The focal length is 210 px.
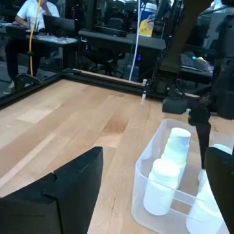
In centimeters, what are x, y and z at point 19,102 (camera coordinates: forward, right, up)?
(56.1, -25.1, 3.8)

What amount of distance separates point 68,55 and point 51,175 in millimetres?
2301

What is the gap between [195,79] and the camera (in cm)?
106.6

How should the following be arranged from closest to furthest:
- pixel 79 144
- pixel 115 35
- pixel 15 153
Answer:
pixel 15 153, pixel 79 144, pixel 115 35

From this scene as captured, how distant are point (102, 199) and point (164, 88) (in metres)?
0.52

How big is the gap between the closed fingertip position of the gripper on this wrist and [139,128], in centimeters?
41.4

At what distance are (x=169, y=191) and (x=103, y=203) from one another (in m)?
0.10

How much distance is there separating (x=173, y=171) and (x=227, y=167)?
0.19 m

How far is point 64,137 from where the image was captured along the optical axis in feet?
1.44

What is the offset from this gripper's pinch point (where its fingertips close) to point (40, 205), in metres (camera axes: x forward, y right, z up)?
(-0.058, -0.035, -0.001)

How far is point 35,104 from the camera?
563 mm

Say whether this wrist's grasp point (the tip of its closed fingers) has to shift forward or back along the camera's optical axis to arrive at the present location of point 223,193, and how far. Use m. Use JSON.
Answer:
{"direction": "back", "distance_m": 0.025}

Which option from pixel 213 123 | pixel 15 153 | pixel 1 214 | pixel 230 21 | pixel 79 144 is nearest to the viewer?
pixel 1 214

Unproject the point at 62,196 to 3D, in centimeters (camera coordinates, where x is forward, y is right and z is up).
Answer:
(6.1, -1.6, -2.3)

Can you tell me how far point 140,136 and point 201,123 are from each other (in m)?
0.22

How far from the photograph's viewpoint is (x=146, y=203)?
0.26 metres

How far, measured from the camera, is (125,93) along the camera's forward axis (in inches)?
30.01

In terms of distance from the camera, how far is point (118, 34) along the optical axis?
1.22 m

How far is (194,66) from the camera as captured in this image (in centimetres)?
110.5

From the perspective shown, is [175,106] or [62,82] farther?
[62,82]

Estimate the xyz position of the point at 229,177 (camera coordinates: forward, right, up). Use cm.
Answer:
(7.9, 4.4, -2.4)

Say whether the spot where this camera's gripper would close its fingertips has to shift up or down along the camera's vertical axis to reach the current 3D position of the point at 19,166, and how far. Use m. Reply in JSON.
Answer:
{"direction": "down", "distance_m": 0.058}

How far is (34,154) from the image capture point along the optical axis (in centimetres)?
37.5

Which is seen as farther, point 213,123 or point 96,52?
point 96,52

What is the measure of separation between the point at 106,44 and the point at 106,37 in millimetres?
32

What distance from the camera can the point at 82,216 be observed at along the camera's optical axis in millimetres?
78
